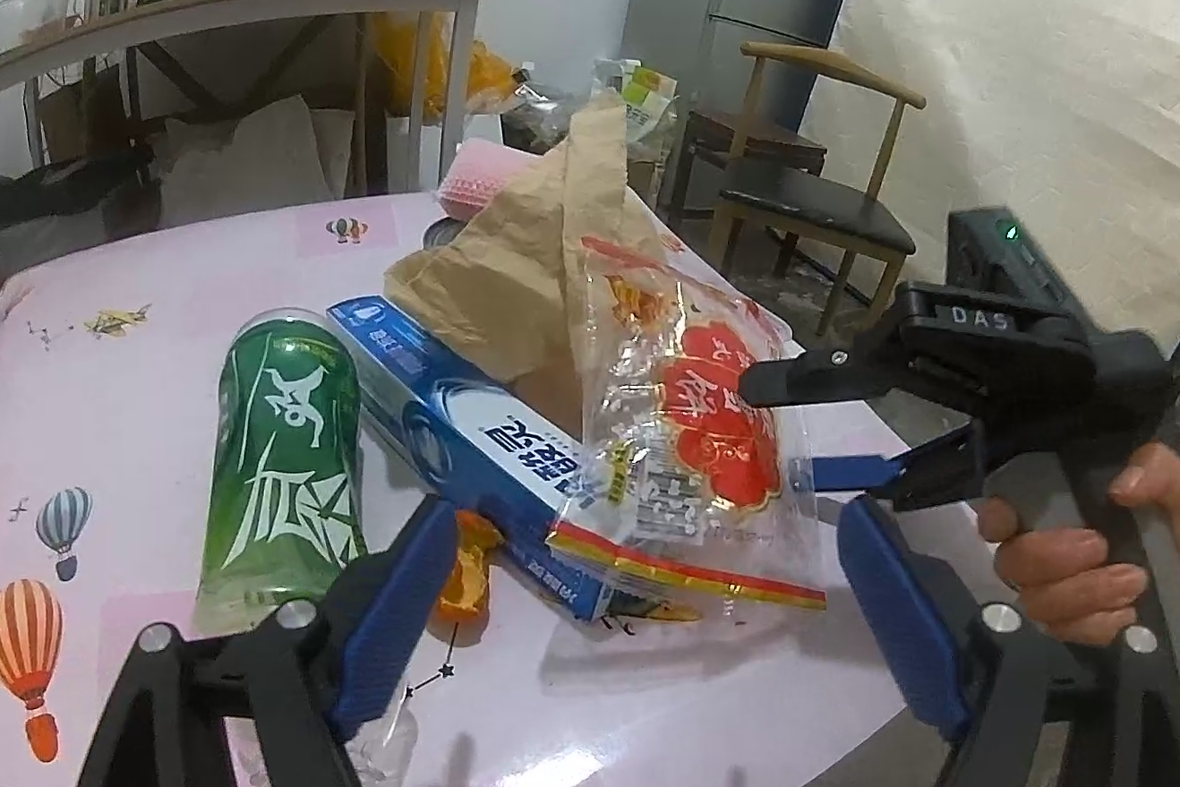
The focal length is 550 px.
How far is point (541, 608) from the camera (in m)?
0.199
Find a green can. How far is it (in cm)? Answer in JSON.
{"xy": [280, 536], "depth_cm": 12.9}
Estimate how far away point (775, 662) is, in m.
0.194
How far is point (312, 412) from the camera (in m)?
0.180
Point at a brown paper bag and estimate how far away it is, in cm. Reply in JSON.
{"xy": [499, 295], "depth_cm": 21.8}
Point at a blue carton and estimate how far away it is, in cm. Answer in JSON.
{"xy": [469, 440], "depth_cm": 20.3}
